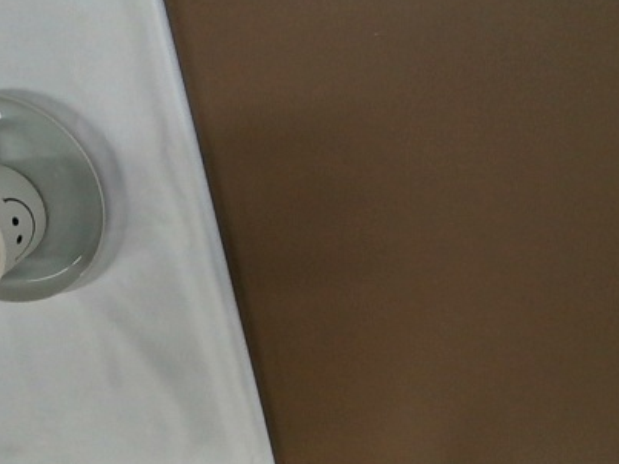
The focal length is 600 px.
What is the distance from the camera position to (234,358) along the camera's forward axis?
0.545 metres

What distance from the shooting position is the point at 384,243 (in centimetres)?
51.3

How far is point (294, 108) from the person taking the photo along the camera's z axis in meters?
0.483

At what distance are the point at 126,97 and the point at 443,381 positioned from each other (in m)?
0.375

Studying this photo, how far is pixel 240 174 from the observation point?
19.70 inches

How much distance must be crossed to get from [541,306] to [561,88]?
0.184 m

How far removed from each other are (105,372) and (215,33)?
32.4 cm

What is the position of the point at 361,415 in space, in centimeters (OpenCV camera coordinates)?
(5.0, 17.6, 56.3)

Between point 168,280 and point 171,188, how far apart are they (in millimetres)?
83

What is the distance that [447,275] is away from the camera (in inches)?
20.44

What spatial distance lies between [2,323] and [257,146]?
296 millimetres

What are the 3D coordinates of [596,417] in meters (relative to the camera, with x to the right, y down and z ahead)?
(0.267, 0.172, 0.548)

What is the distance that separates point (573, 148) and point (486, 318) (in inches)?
6.31

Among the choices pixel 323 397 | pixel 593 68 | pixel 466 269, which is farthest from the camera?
pixel 323 397

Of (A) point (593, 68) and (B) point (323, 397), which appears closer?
(A) point (593, 68)

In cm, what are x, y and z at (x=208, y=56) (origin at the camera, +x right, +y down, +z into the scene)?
(-8.0, -13.8, 47.2)

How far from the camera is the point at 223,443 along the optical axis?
572 mm

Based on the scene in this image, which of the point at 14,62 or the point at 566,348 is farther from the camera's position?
the point at 566,348

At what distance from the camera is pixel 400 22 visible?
1.510ft

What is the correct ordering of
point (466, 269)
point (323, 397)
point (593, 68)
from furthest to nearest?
point (323, 397) > point (466, 269) > point (593, 68)

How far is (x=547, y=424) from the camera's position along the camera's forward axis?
553 mm

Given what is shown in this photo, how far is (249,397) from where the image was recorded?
1.820 feet
